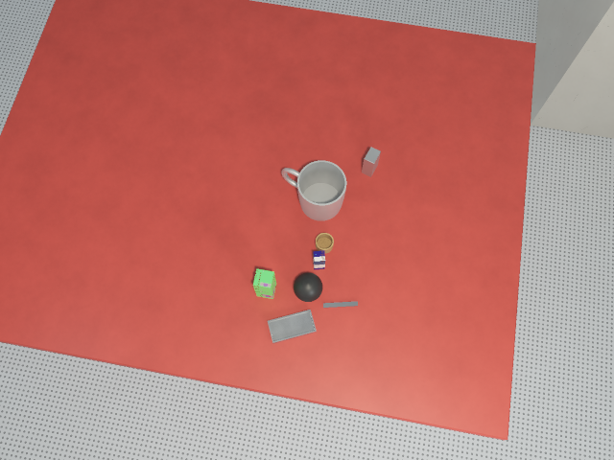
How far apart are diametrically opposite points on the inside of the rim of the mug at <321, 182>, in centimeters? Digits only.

8

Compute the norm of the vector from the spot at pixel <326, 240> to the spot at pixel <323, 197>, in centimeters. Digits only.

9

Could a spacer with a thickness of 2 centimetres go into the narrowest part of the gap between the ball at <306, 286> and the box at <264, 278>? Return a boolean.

True

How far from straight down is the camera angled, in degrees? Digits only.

20

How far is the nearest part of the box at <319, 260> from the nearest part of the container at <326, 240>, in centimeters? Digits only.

1

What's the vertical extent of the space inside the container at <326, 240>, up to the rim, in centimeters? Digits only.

2

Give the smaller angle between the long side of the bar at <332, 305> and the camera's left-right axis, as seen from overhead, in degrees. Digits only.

3

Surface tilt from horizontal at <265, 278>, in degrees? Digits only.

0

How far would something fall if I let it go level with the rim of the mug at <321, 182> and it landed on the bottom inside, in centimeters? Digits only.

8

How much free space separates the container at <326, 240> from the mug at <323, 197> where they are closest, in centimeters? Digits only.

3

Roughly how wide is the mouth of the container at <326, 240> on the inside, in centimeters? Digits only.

3

